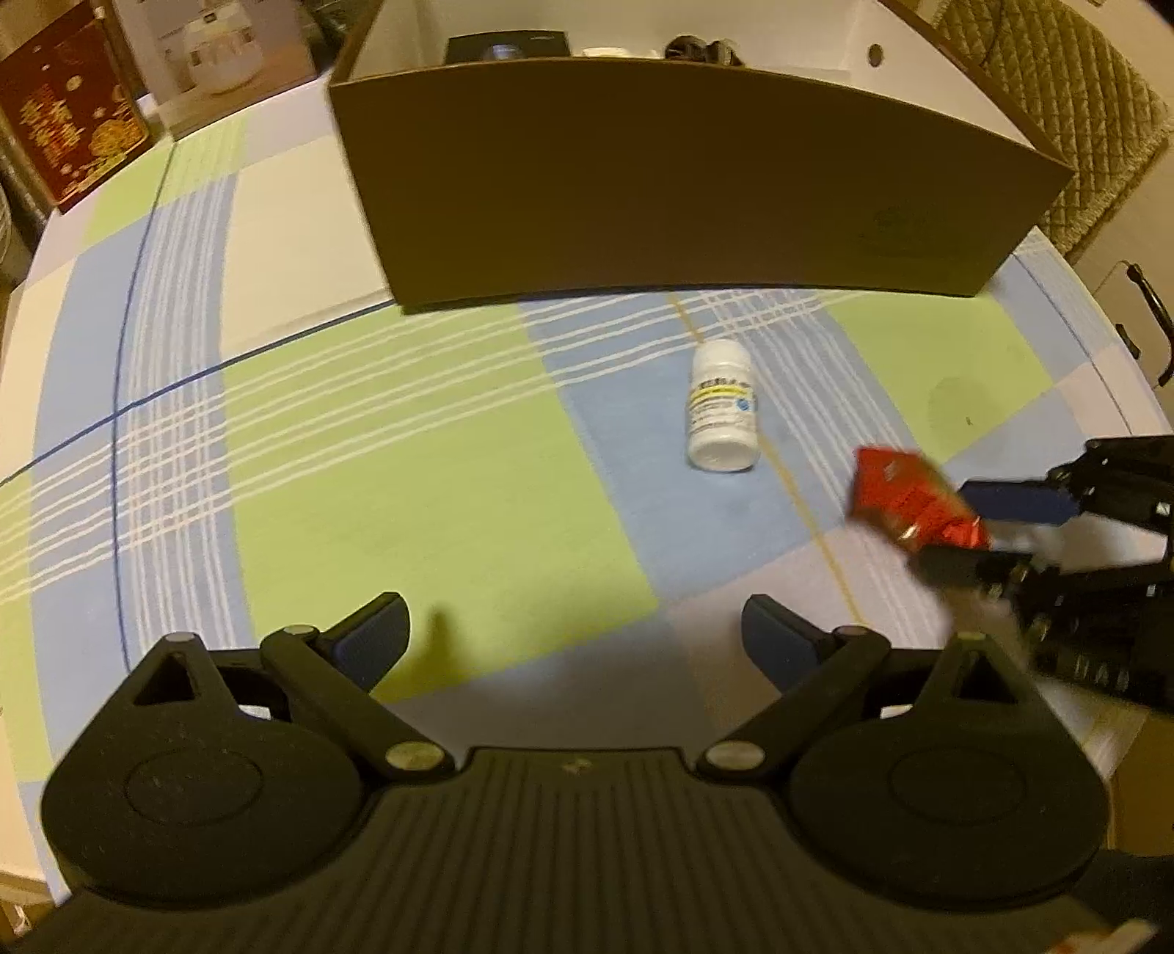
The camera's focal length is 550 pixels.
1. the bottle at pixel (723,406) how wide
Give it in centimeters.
2.7 cm.
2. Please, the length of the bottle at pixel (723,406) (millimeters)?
54 mm.
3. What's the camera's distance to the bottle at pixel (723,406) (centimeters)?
19.5 cm.
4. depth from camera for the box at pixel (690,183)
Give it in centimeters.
18.7 cm.
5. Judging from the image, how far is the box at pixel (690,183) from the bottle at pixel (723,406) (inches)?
3.4 in.
